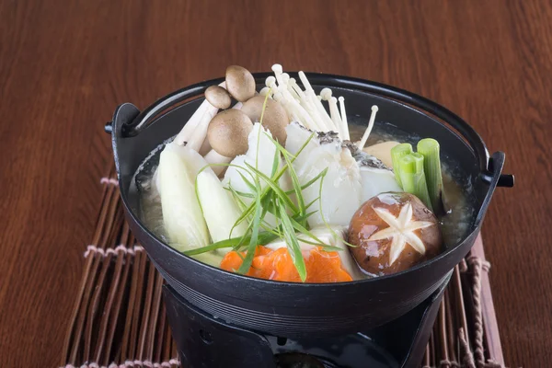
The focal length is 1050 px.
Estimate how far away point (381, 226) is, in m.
0.540
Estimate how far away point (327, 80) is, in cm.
64.6
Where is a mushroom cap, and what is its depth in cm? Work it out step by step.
Pixel: (385, 240)
Edge pixels: (350, 242), (438, 224)
Span in pixels = sqrt((438 - 350)^2 + (242 - 224)^2) = 90 px
Actual span ≈ 4.7 cm
Depth = focal length * actual span / span in pixels = 1050 * 4.7 / 90 = 54.8 cm
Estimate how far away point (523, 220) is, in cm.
75.9
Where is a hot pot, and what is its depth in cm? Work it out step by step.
Pixel: (299, 296)
Edge pixels: (128, 222), (511, 183)
Span in pixels = sqrt((511 - 128)^2 + (222 - 183)^2) = 385 px
Actual span ≈ 20.0 cm
Depth = focal length * actual span / span in pixels = 1050 * 20.0 / 385 = 54.5 cm
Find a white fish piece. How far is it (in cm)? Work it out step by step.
Pixel: (334, 178)
Edge pixels: (296, 122), (347, 224)
Span in pixels = sqrt((347 - 296)^2 + (224 - 122)^2) = 114 px
Actual span ≈ 6.3 cm
Depth = focal length * actual span / span in pixels = 1050 * 6.3 / 114 = 58.0 cm
